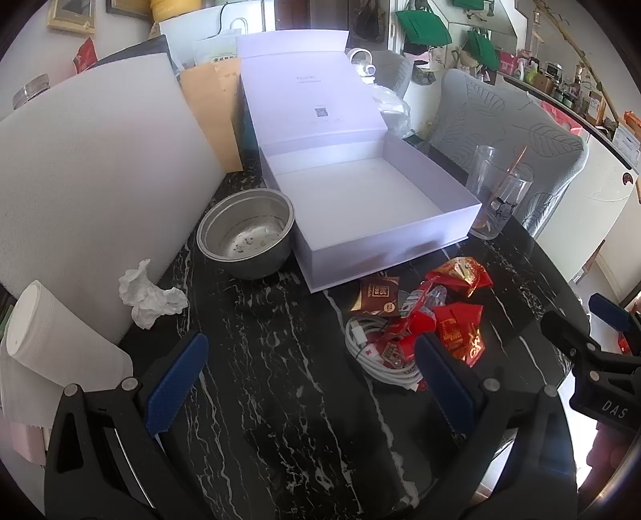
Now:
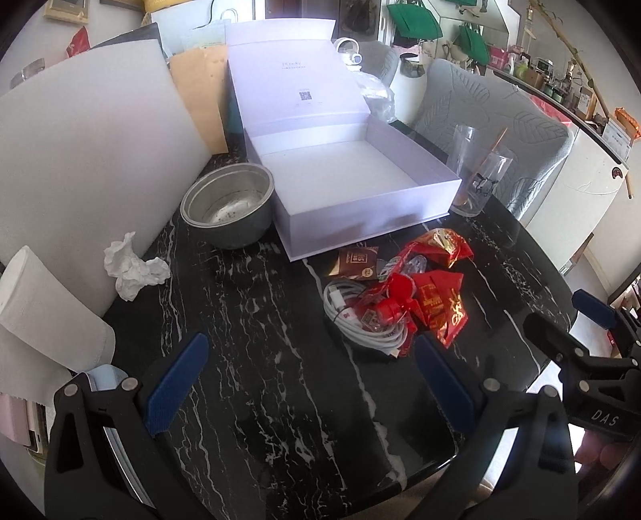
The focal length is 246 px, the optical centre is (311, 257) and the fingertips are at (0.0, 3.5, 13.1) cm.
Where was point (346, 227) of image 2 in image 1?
[368, 258]
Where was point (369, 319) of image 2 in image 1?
[390, 353]
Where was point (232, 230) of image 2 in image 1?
[252, 262]
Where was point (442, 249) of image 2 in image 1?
[462, 280]
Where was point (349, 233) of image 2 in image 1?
[371, 263]
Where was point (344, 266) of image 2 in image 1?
[366, 300]
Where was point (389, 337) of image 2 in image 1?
[409, 372]
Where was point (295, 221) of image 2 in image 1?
[318, 255]
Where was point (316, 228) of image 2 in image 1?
[338, 260]
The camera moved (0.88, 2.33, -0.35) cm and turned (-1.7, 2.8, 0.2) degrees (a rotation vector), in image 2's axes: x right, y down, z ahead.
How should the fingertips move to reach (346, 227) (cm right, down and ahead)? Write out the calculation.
Match in image 1: (368, 258)
Lens distortion: small
Without the rotation = (368, 258) rotated by (1.7, -2.8, -0.2) degrees = (355, 251)
Shift in y = 251 − 227 = 24 px
Pixels from centre = 251 − 257 = -6 px
Depth = (focal length × move down − pixels from centre × move ahead) / shift = (246 × 2.33 − (-6) × (-0.35)) / 24 = (573.18 − 2.1) / 24 = 571.08 / 24 = 23.8 cm
Right of the camera = (x − centre x) × depth / focal length = (346 − 311) × 23.8 / 246 = 3.4 cm
Down from the camera = (y − centre y) × depth / focal length = (227 − 257) × 23.8 / 246 = -2.9 cm
From the fingertips = (right, down, depth) − fingertips = (3.4, -2.9, 23.8) − (0.0, 3.5, 13.1) = (3.4, -6.4, 10.7) cm
Is that point where the fingertips would close? no
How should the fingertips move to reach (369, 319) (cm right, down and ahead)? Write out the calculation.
Match in image 1: (390, 353)
Lens distortion: too large to triangulate
Depth by eye ≈ 18.1 cm
Right of the camera ≈ 4.5 cm
Down from the camera ≈ 4.8 cm
From the fingertips = (right, down, depth) − fingertips = (4.5, 4.8, 18.1) − (0.0, 3.5, 13.1) = (4.5, 1.3, 5.0) cm
Is that point where the fingertips would close? no
